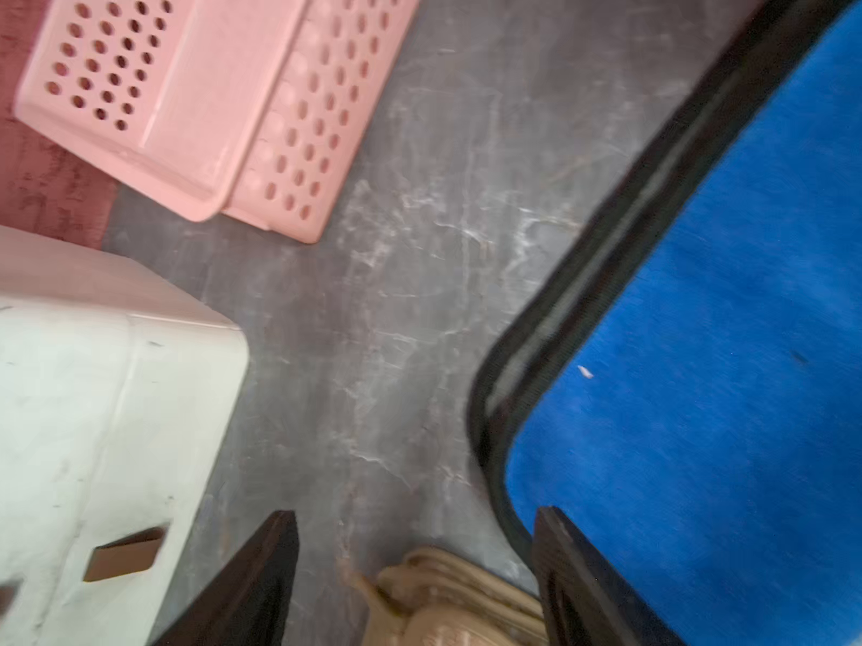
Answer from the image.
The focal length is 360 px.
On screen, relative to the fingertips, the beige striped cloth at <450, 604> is lower.
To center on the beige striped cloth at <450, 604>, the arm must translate right.
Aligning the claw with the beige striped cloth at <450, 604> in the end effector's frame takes 2 centimetres to the right and 10 centimetres down.
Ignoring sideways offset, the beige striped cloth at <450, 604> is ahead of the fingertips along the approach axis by 3 centimetres.
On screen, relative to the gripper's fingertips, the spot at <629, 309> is higher.
